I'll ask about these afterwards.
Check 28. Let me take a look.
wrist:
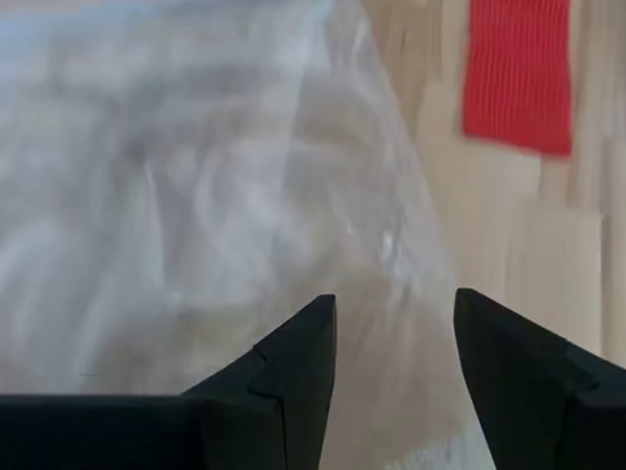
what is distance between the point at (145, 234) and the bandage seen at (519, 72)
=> 16.3 centimeters or so.
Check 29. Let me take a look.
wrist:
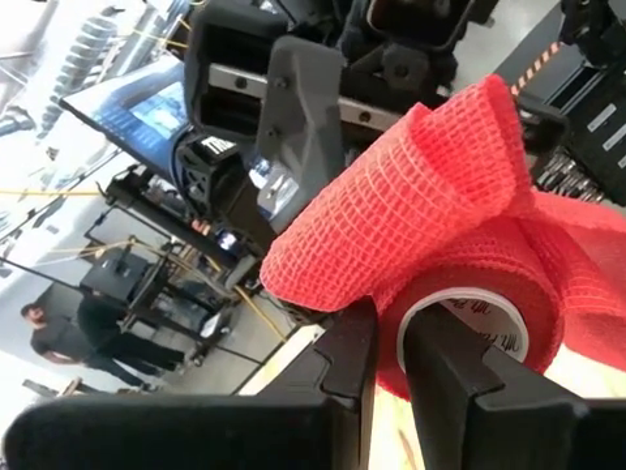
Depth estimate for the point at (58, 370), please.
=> The depth is 413.9 centimeters.
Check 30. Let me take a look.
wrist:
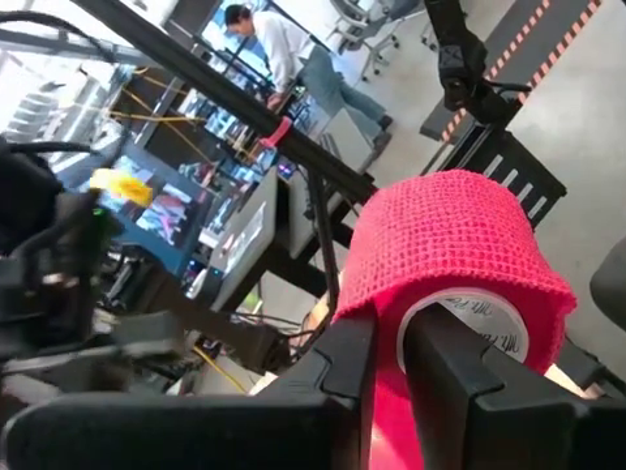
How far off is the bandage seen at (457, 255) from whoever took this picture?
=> That's 8.8 centimeters.
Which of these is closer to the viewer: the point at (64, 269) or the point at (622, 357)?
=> The point at (64, 269), by the look of it.
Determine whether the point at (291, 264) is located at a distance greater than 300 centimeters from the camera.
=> no
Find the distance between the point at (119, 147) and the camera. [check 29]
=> Looks like 98.9 centimeters.
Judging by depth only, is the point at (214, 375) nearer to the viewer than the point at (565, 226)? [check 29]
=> no
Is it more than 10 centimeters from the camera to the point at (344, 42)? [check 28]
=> yes
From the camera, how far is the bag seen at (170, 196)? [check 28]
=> It's roughly 14.1 centimeters from the lens.
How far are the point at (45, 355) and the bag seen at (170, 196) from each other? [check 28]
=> Approximately 5.7 centimeters.
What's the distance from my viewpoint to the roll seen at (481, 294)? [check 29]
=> About 8.4 centimeters from the camera.
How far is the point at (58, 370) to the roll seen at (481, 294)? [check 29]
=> Around 487.2 centimeters, point to point.
